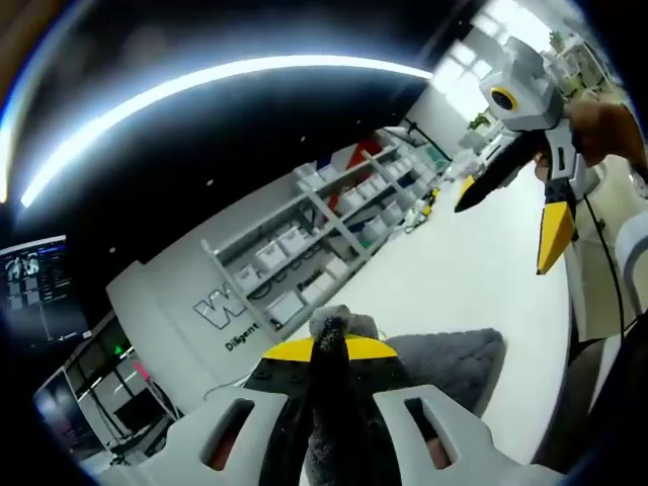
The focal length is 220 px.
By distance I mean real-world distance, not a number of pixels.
| the spot at pixel (298, 94) distance from the spot at pixel (270, 186) | 162 cm. |
| depth reading for the spot at pixel (380, 296) | 64 cm. |
| the spot at pixel (387, 102) depth from viewpoint | 395 cm. |
| depth at the spot at pixel (282, 203) | 345 cm. |
| depth reading for the spot at pixel (200, 304) | 236 cm. |
| viewer distance to the spot at pixel (298, 94) | 240 cm. |
